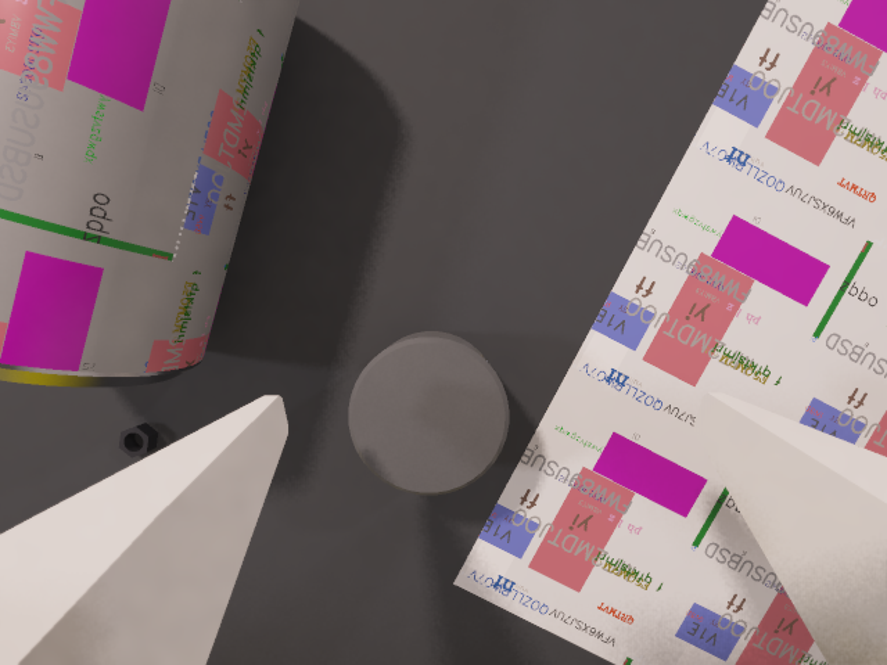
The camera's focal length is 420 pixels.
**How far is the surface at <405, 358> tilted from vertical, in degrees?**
90 deg.

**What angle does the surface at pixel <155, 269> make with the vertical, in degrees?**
26 deg.

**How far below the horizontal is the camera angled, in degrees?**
86 deg.

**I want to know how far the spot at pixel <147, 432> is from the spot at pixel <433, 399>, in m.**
0.103 metres.

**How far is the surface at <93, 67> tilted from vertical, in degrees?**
56 deg.

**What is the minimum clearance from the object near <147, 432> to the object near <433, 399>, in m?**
0.074 metres.

